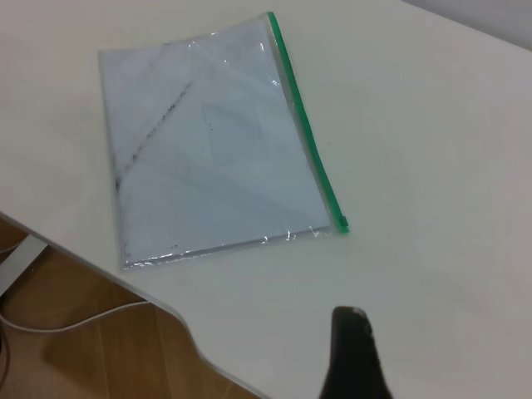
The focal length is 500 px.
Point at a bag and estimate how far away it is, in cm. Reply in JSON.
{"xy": [208, 150], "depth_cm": 59.0}
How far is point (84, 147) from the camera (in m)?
0.58
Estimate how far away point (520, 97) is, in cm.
66.9
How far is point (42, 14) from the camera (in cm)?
69.6
